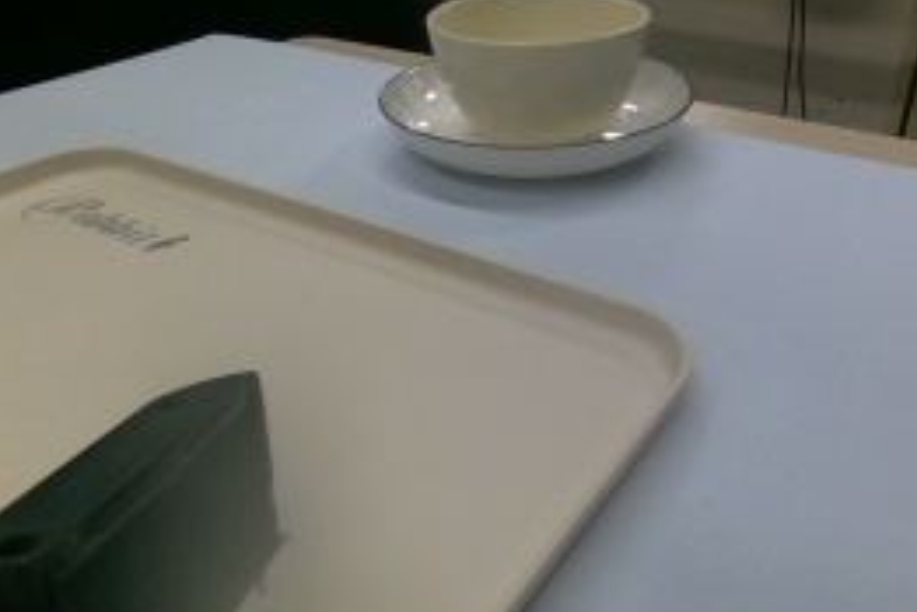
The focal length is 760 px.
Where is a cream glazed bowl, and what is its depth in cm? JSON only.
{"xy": [537, 47], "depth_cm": 36.3}
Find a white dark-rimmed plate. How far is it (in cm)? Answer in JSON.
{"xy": [414, 99], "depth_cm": 46.7}
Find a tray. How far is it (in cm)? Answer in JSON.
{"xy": [106, 278], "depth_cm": 32.5}
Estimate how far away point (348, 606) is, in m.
0.195
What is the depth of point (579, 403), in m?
0.256
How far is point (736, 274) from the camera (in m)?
0.327
